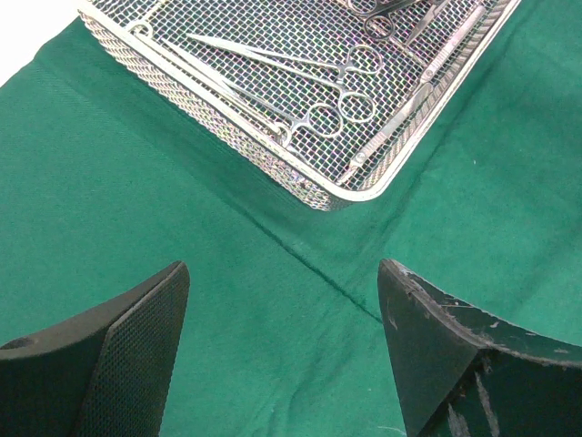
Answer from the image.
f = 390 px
Query: Determine the axial distance between the fingertips and the green cloth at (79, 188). Measure in centimeters. No need to be exact.
Result: 12
Query: remaining end effector advance to the instrument at (251, 52)? Measure in centimeters. No need to be exact.
Result: 22
Query: Left or right: where is the instrument at (251, 52) relative to the jaws?
Result: left
Query: On which side, left or right, of the fingers is the green cloth?
Result: left
